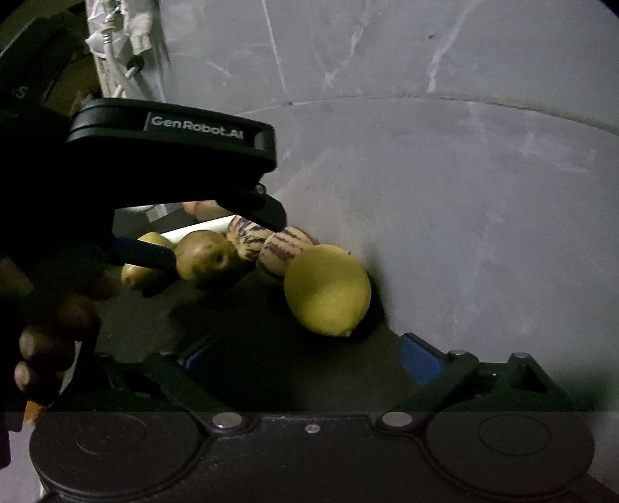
Q1. What's the yellow lemon at x=327, y=290's width?
1: 5.6 cm 2: 2.7 cm
A1. 1: 5.6 cm

Q2. Which is nearer in depth, the striped melon at x=284, y=245 or the brownish-green fruit at x=134, y=276?
1: the striped melon 2: the brownish-green fruit
A2. 1: the striped melon

